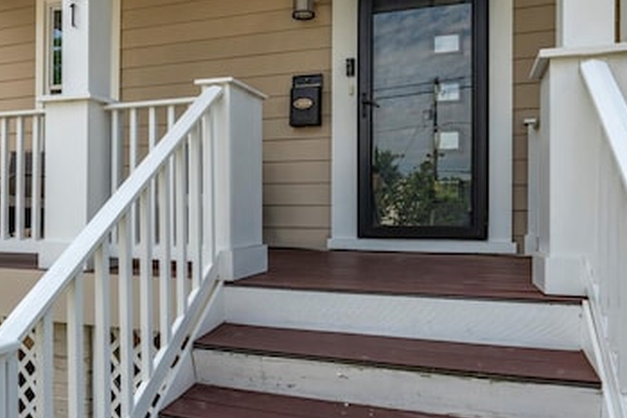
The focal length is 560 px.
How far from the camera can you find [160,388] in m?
2.10

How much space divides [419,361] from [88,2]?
235 centimetres

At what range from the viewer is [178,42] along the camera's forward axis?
464cm

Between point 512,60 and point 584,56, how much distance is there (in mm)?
1754

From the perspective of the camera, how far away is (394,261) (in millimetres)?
3492

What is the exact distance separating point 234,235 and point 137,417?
3.09 feet

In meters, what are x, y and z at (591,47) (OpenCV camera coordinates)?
(1.04, -0.61, 2.11)

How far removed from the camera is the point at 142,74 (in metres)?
4.79

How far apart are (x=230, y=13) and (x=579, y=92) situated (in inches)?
122

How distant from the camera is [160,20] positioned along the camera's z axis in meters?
4.70

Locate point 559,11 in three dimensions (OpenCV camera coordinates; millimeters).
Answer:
(984, -796, 2246)

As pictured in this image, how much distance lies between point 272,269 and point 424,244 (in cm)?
143

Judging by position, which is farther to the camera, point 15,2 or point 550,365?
point 15,2

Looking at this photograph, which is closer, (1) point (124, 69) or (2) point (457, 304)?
(2) point (457, 304)

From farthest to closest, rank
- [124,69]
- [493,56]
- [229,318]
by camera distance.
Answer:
[124,69], [493,56], [229,318]

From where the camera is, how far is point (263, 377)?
2170 millimetres

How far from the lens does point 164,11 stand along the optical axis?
4680 mm

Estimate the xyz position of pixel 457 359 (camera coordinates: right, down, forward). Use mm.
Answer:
(501, 525, 2030)

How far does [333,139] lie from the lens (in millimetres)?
4203

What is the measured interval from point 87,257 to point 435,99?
2.96m

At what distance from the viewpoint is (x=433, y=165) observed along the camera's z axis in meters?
4.01

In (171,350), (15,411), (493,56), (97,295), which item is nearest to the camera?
(15,411)

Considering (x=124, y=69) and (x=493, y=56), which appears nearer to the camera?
(x=493, y=56)
